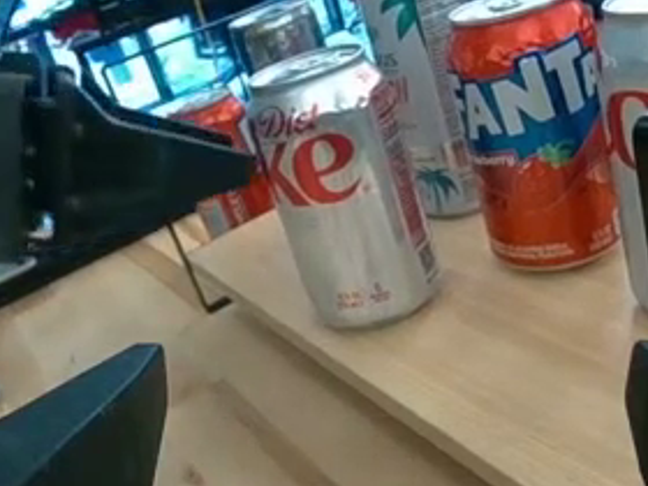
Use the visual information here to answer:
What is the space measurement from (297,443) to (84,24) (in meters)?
2.59

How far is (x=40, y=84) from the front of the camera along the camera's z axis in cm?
24.3

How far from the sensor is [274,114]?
0.33m

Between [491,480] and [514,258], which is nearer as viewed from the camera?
[491,480]

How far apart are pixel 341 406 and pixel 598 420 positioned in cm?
15.5

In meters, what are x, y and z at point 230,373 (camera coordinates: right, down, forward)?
(-0.056, 0.078, 0.456)

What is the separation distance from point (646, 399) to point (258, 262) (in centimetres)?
37.8

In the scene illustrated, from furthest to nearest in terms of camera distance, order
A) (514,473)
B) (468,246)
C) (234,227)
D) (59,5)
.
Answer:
1. (59,5)
2. (234,227)
3. (468,246)
4. (514,473)

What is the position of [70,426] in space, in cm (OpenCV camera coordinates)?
(-2.6, 1.9, 7.8)

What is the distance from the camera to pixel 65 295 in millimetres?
656

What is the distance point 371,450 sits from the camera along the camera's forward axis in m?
0.35

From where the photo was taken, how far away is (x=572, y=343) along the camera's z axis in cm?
30.8

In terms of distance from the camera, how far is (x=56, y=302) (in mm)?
647

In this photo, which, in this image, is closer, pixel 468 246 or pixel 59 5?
pixel 468 246

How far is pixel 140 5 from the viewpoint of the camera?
2732 mm

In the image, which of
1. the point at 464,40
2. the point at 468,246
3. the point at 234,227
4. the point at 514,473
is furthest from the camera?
the point at 234,227

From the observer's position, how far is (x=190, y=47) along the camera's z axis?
10.664 ft

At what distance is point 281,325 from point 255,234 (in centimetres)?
12.7

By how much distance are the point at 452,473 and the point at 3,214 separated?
20.7cm

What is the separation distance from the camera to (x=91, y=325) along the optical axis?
58.4 cm

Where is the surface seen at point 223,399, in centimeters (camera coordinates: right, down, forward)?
(-5.7, 8.9, 43.4)

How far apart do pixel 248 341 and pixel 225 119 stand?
0.584 feet

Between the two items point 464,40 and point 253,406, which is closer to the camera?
point 464,40
